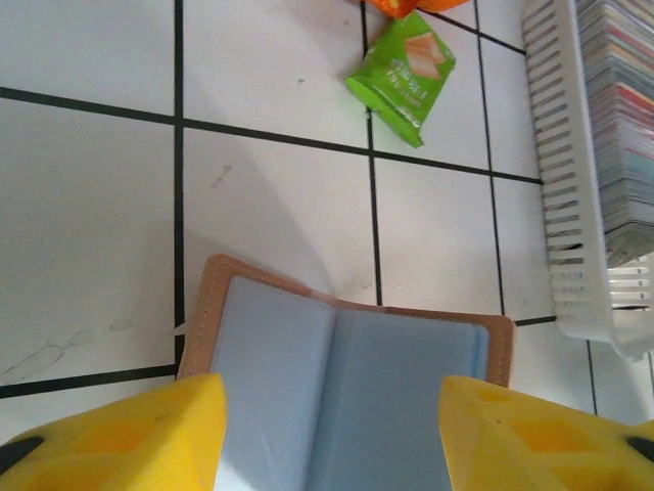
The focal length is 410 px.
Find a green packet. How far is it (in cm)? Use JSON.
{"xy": [401, 75], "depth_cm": 21.2}
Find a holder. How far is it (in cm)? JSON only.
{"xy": [347, 369], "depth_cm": 15.8}
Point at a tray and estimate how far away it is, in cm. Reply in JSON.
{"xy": [557, 153], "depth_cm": 28.4}
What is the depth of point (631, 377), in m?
0.333
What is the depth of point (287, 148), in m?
0.192
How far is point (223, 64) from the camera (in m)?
0.179
